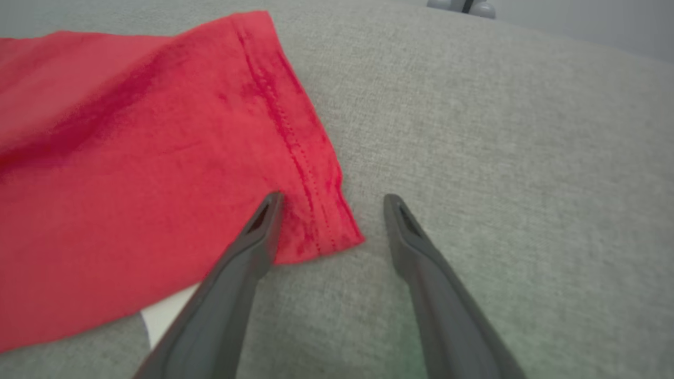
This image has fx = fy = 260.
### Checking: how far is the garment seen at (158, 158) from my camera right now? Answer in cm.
Maybe 10.8 centimetres.

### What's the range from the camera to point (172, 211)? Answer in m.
I'd estimate 0.100 metres.

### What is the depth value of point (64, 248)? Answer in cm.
The depth is 9.3 centimetres.

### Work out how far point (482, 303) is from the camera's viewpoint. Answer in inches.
Approximately 3.3 inches.

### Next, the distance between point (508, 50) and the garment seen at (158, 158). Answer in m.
About 0.205 metres.

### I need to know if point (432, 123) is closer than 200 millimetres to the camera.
Yes

